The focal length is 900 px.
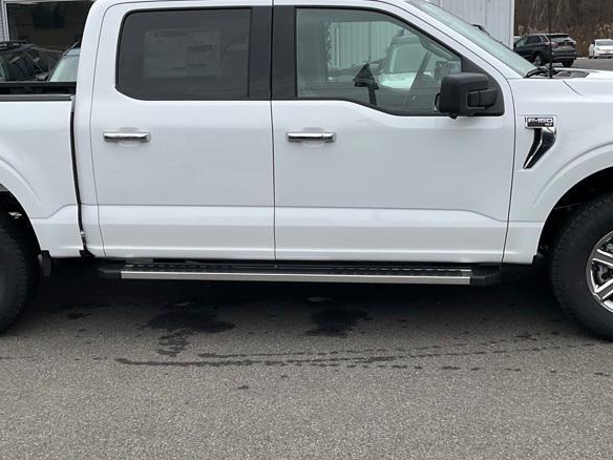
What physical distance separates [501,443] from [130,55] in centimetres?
294

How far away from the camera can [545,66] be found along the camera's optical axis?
5.84 meters

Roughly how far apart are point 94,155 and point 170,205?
1.68ft

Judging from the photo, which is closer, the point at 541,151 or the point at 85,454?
the point at 85,454

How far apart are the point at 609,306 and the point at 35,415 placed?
3146 mm

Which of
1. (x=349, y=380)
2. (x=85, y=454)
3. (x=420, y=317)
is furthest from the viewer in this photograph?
(x=420, y=317)

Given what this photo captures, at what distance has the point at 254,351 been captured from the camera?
17.0 ft

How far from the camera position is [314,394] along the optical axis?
4544 millimetres

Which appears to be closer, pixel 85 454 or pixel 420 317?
pixel 85 454

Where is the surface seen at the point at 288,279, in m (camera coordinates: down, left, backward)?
(0.29, 0.11, -5.18)

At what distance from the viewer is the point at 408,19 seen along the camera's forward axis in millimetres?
5049

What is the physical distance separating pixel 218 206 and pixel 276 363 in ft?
3.11

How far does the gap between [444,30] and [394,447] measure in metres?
2.34

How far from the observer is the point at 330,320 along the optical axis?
18.7 ft

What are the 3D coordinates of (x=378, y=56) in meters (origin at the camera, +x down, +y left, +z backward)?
(-0.98, -0.41, -5.09)

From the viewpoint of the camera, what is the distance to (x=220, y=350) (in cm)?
522

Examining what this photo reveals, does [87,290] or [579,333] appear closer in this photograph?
[579,333]

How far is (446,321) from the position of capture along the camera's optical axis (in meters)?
5.66

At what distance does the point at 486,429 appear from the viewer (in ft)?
13.5

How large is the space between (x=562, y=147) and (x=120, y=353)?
2735 mm

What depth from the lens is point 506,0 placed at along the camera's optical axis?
73.2 feet

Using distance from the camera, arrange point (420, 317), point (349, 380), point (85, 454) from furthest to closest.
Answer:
point (420, 317) > point (349, 380) > point (85, 454)

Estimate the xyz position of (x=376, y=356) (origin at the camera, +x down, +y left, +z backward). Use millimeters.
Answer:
(707, -390, -5063)
